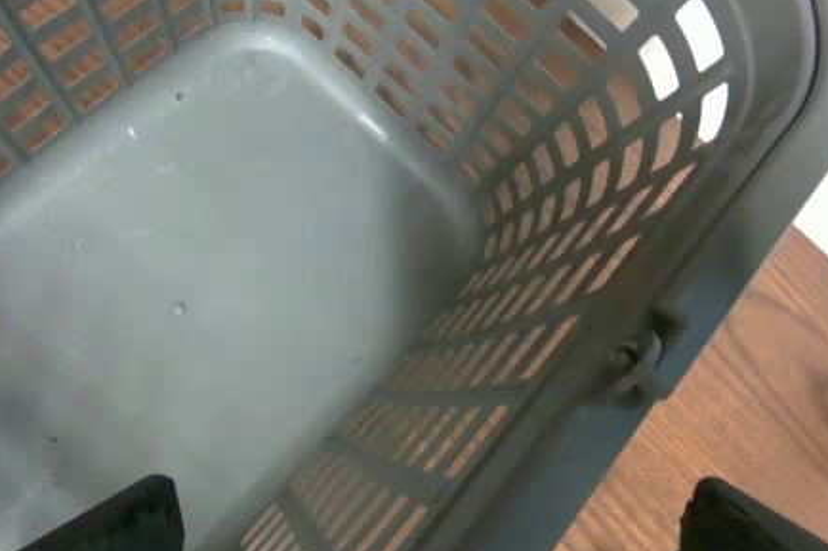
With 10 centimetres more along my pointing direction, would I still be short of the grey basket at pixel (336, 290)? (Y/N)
Y

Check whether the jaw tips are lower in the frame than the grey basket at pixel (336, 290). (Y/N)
Y

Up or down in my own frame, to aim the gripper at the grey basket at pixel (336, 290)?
down

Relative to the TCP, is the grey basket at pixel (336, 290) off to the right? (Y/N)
N

